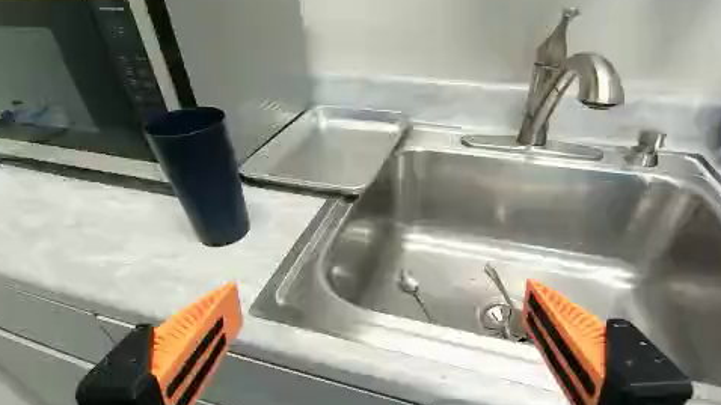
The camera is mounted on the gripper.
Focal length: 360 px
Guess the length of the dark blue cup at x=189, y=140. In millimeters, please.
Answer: 180 mm
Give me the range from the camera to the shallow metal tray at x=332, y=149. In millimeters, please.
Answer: 709 mm
